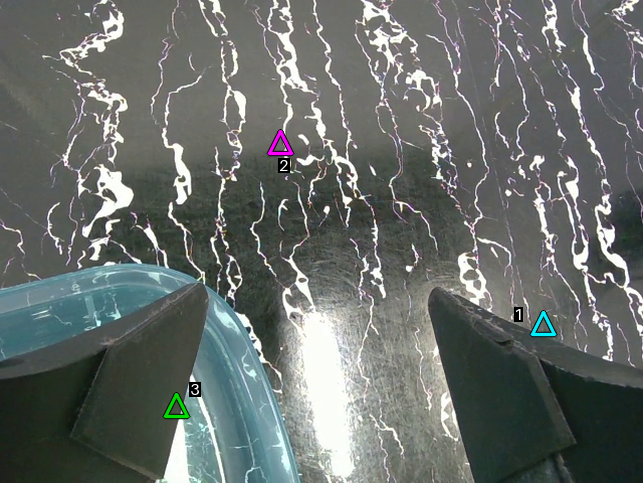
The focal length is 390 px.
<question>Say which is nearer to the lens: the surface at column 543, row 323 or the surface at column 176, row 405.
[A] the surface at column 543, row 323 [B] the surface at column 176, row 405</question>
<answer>B</answer>
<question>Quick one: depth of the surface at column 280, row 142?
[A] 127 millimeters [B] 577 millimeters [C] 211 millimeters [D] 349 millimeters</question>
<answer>D</answer>
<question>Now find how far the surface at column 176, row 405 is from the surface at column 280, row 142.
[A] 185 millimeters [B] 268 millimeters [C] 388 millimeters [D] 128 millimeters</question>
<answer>B</answer>
